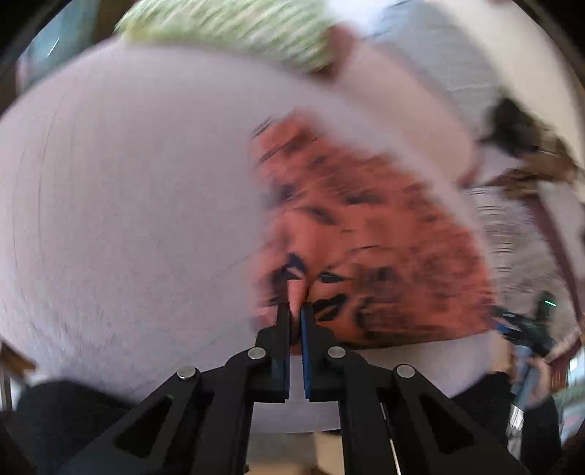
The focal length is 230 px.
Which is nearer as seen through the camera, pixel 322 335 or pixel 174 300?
pixel 322 335

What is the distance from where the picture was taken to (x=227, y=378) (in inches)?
2.47

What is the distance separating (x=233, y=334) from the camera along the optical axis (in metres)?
0.129

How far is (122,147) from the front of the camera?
0.136m

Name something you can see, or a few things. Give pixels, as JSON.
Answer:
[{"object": "garment", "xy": [366, 234]}]

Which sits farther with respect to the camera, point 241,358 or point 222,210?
point 222,210

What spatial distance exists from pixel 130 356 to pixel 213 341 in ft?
0.176

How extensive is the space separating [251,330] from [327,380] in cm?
7.8

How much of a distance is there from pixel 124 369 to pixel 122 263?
0.211ft

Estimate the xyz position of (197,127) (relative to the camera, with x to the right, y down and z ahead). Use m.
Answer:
(-0.092, -0.119, 0.182)

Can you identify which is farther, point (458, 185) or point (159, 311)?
point (458, 185)

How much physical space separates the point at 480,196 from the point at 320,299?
36.75 inches

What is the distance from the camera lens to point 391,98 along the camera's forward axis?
1.652ft

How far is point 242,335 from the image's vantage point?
13.1 cm

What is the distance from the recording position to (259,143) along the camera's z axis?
8.41 inches

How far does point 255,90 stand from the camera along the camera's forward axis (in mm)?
261

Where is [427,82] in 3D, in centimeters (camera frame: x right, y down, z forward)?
(45.7, -56.0, 48.6)

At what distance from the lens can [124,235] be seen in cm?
11.6
